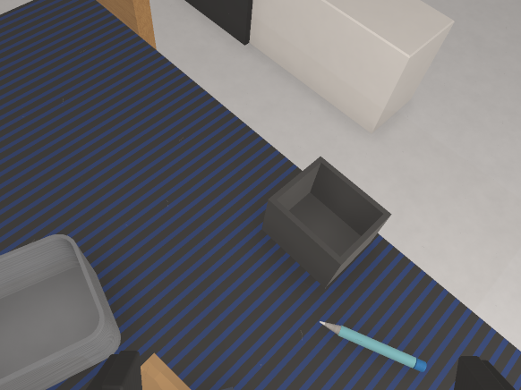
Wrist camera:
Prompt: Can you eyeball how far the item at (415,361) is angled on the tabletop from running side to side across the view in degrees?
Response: 22

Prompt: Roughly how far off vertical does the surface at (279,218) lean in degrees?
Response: 0

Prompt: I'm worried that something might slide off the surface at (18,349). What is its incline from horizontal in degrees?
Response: 0

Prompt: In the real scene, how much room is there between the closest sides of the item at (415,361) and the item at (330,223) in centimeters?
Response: 3.4

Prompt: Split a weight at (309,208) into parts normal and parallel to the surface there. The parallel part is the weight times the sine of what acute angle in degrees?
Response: 0

